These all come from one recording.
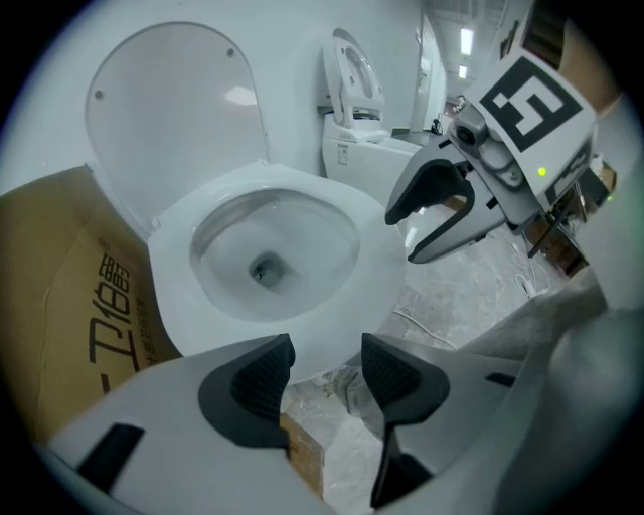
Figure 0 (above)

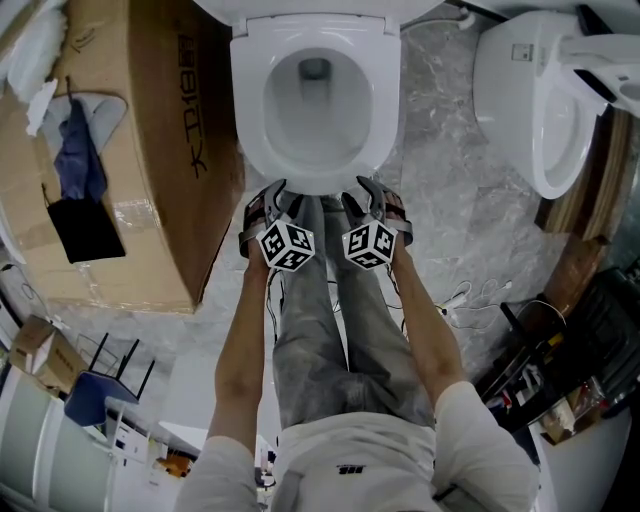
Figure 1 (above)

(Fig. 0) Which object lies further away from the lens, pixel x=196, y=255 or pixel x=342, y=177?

pixel x=342, y=177

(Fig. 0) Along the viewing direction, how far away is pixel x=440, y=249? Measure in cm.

11.9

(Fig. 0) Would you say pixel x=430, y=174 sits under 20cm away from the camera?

yes

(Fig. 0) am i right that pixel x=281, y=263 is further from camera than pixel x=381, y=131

no

